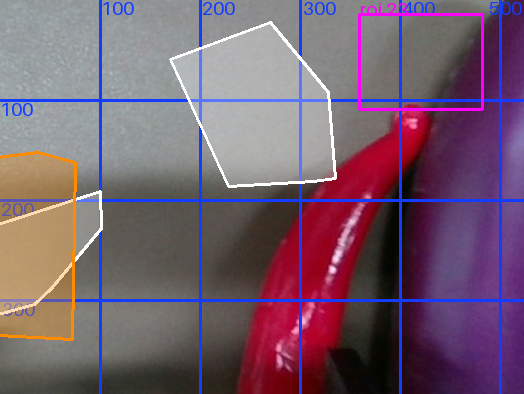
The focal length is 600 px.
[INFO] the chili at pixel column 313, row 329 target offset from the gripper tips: Right by 0.042 m; up by 0.015 m; back by 0.014 m
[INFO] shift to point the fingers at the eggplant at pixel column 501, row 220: Right by 0.085 m; up by 0.043 m
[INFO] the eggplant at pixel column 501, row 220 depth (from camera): 0.141 m
